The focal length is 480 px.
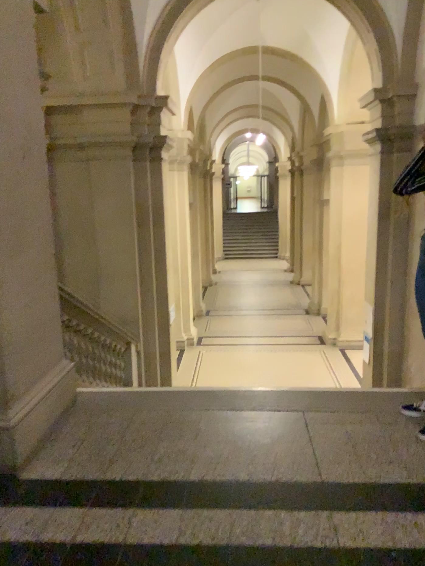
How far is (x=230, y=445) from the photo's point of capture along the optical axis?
2.48 meters

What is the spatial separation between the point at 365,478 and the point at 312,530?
452 millimetres

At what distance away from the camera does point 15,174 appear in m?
2.32

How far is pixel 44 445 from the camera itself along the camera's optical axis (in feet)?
8.19

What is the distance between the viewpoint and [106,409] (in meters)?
2.90

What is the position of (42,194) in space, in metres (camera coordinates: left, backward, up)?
(0.94, -2.66, 0.49)

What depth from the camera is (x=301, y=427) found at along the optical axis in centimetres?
266

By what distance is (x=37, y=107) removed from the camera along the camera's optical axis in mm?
2660

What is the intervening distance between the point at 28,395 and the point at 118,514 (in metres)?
0.82

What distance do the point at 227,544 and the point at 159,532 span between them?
10.6 inches

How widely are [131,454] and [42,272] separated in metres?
1.09

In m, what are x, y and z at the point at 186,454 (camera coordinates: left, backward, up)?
(0.13, -2.41, -0.85)

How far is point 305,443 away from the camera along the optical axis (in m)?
2.49

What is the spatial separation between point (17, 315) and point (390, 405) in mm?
2134

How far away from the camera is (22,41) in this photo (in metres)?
2.42

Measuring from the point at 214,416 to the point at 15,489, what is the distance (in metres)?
1.13

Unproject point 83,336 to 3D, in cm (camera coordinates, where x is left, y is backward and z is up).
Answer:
(123, -464, -51)

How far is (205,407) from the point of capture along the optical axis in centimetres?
292
